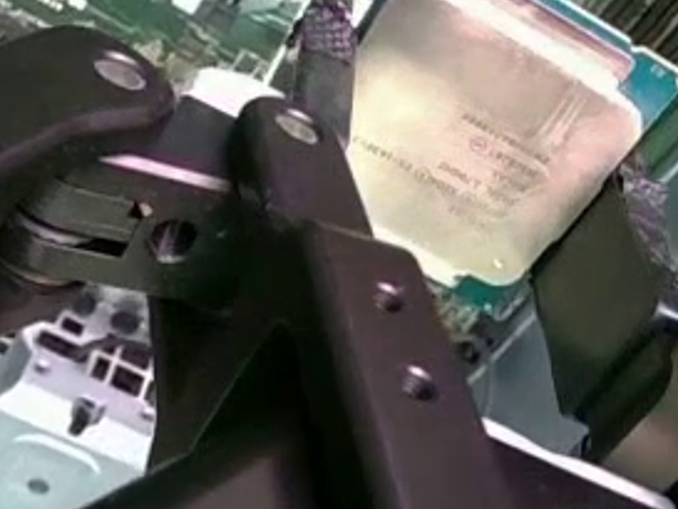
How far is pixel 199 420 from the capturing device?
9.7cm

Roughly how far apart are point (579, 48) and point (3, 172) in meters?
0.087

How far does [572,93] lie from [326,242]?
0.206ft

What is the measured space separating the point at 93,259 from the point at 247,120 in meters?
0.022

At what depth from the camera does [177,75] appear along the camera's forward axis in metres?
0.297

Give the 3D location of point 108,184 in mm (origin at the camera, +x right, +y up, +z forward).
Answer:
(-23, 7, 100)

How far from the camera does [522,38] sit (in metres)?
0.134

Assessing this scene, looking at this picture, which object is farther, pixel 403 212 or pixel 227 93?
pixel 403 212

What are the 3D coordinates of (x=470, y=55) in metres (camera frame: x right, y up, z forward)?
(0.018, 0.028, 0.135)

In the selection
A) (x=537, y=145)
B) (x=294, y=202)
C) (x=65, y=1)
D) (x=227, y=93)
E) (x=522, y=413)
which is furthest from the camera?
(x=522, y=413)

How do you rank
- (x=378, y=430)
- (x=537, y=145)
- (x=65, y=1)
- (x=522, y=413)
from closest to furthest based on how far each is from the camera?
(x=378, y=430)
(x=537, y=145)
(x=65, y=1)
(x=522, y=413)

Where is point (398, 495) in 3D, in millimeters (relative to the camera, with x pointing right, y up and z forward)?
(4, -16, 67)

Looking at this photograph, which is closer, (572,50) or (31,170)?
(31,170)

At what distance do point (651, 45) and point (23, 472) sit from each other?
217 millimetres

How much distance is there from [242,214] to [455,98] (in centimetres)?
4.8

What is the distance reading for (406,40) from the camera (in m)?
0.135

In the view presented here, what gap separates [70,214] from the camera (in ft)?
0.329

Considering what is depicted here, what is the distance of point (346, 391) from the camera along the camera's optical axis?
0.075m

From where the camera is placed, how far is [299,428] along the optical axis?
79 millimetres

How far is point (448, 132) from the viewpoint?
0.468 feet

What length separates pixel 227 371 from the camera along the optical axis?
0.312 ft

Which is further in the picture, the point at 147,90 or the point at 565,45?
the point at 565,45

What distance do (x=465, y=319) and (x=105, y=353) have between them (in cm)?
12.6
